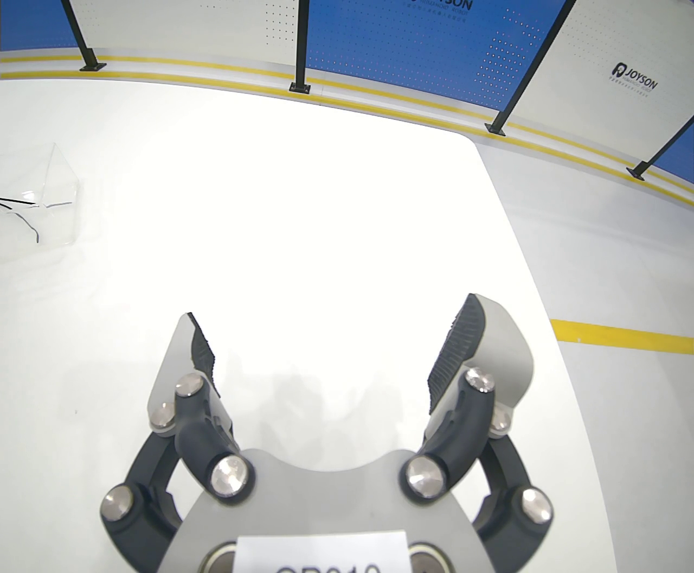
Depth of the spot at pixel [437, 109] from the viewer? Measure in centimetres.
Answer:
189.2 centimetres.
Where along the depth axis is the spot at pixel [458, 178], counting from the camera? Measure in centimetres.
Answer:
35.9 centimetres.
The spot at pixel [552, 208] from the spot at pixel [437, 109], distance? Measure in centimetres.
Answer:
108.7 centimetres.
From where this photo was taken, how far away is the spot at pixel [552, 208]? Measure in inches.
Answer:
60.8 inches.
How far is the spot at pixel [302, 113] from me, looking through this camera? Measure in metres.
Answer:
0.393 metres.
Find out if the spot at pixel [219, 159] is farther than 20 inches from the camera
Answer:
No.
